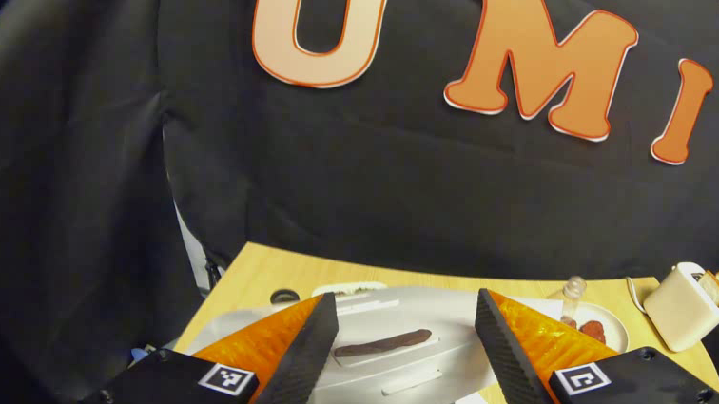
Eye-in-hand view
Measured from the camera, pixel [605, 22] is 33.0 cm away.
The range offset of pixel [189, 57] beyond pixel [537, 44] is 18.9 cm.
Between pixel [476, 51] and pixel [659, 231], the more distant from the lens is pixel [659, 231].
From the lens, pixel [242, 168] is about 77.0 cm away.
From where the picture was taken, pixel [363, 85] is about 52.9 cm away.
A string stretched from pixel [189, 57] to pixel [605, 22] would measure 92.6 cm.
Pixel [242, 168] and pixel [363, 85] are 42.9 cm apart.
